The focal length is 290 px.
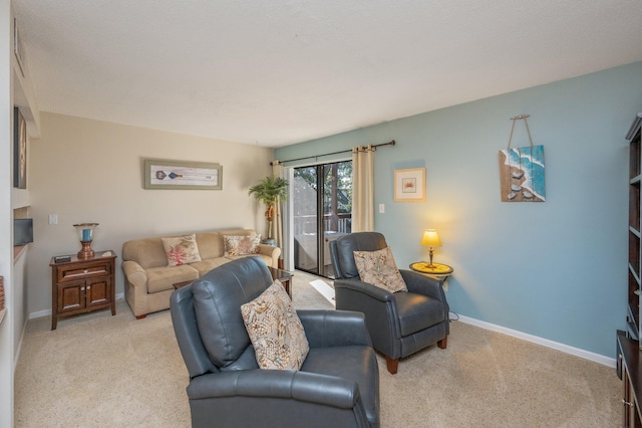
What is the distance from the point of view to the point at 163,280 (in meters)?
3.51

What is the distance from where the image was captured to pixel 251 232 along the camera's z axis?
5078 millimetres

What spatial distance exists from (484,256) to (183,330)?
2.96 metres

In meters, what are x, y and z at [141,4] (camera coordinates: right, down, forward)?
(-0.99, -1.15, 1.62)

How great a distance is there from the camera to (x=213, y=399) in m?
1.28

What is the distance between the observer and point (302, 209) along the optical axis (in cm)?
556

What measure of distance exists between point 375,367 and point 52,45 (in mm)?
2958

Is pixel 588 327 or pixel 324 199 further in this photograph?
pixel 324 199

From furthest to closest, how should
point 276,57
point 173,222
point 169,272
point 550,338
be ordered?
1. point 173,222
2. point 169,272
3. point 550,338
4. point 276,57

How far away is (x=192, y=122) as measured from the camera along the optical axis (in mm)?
3961

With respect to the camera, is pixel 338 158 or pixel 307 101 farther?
pixel 338 158

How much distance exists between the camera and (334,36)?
1938mm

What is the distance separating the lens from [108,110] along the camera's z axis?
3.43 metres

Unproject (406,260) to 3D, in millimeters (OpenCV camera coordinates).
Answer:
(1105, 601, 3785)

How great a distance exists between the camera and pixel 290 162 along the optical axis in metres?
5.45

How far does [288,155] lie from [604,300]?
4645mm

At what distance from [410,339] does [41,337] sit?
11.7ft

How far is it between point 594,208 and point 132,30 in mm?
3734

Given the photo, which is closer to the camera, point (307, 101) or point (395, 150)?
point (307, 101)

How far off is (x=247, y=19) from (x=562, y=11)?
1.83 meters

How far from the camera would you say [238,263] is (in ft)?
5.81

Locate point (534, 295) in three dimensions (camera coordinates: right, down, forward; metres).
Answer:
(2.05, 0.79, 2.82)

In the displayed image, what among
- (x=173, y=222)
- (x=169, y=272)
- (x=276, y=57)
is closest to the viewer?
(x=276, y=57)
